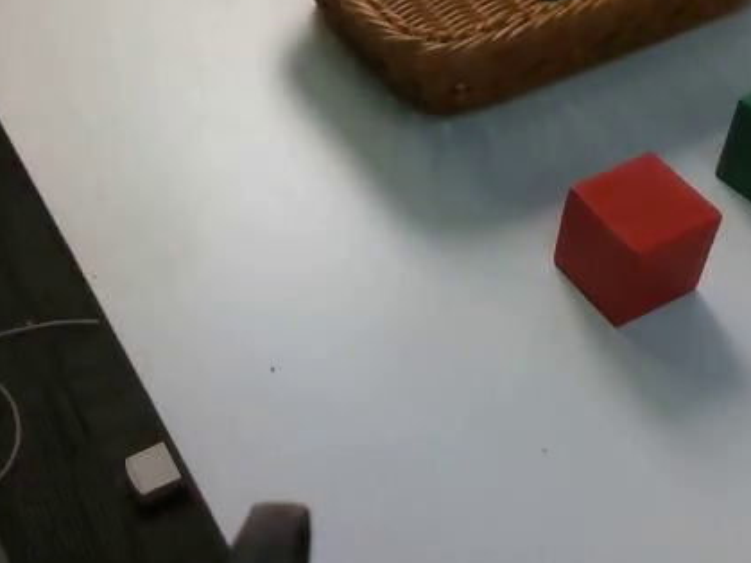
### Which lateral direction should the red cube at (x=638, y=230) be displaced in so that it is horizontally centred in the frame, the camera remaining stationary?
left

### Given a 5.8 in finger opening, is the red cube at (x=638, y=230) too wide? Yes or no?
no

